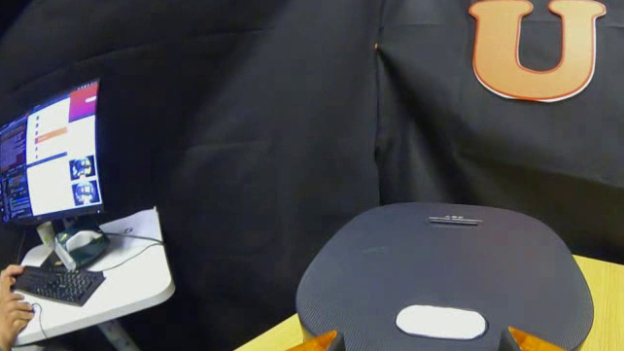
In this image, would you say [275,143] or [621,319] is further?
[275,143]

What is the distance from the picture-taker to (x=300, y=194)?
2.664 feet

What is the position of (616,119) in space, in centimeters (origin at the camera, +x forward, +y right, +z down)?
(32.3, 49.3, -13.8)

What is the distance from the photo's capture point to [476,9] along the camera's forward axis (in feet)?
1.803

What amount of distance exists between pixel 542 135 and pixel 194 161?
0.790m

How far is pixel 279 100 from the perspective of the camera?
2.484ft

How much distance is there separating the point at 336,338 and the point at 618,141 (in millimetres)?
557

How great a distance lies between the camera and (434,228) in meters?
0.248

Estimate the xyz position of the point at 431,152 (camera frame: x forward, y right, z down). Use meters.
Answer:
(0.685, 0.277, -0.066)

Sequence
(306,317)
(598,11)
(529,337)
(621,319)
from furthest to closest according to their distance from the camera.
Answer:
(598,11)
(621,319)
(306,317)
(529,337)

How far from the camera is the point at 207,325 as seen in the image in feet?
2.792

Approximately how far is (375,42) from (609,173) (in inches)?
26.41

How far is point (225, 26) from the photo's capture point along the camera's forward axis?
68.6 cm

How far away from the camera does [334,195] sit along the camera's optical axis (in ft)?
2.693

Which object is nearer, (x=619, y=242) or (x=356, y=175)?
(x=619, y=242)

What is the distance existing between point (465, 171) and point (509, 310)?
1.705 ft

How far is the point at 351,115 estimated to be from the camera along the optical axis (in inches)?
31.03

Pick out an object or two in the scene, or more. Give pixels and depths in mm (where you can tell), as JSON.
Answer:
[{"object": "monitor", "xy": [51, 167]}, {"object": "keyboard", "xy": [58, 283]}, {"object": "cooker", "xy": [446, 314], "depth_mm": 152}]
